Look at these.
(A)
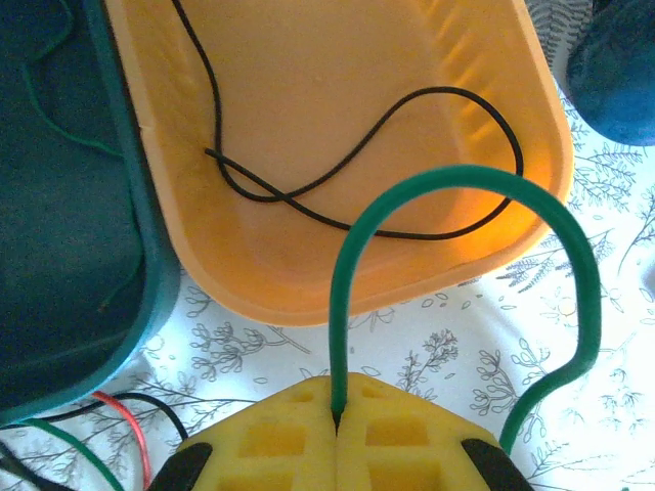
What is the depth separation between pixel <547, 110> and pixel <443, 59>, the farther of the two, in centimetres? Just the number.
5.8

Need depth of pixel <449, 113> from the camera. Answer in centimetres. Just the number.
22.2

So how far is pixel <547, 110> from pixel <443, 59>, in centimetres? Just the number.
7.9

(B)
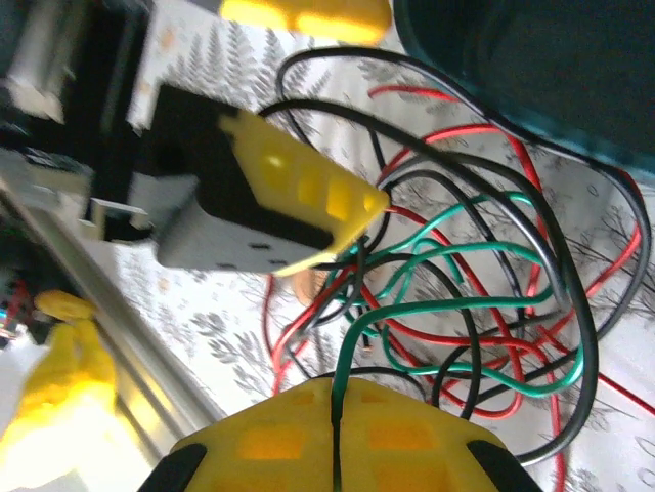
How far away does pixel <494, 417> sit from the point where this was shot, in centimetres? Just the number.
18.1

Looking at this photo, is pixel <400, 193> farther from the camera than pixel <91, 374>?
Nope

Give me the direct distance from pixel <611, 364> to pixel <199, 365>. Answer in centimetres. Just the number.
23.9

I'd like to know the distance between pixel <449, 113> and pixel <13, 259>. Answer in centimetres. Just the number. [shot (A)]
24.5

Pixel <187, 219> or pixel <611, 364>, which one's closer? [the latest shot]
pixel <187, 219>

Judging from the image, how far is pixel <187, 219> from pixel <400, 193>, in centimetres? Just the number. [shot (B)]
14.3

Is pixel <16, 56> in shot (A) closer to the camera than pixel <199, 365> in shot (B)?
Yep

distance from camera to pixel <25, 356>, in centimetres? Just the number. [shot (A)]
19.9

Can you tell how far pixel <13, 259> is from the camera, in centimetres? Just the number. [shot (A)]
20.4

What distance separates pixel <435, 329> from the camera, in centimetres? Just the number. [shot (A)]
21.4

